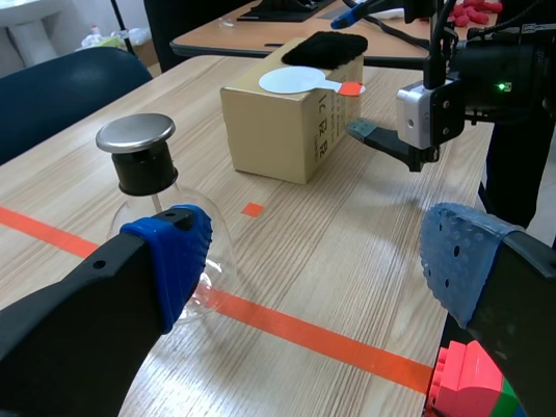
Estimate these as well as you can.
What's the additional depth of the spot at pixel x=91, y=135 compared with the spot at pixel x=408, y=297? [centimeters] 28.6 centimetres
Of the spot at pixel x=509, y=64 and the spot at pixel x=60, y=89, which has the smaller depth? The spot at pixel x=509, y=64
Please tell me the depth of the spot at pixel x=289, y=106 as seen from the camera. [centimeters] 40.5 centimetres
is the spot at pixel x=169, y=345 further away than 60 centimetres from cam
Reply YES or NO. NO
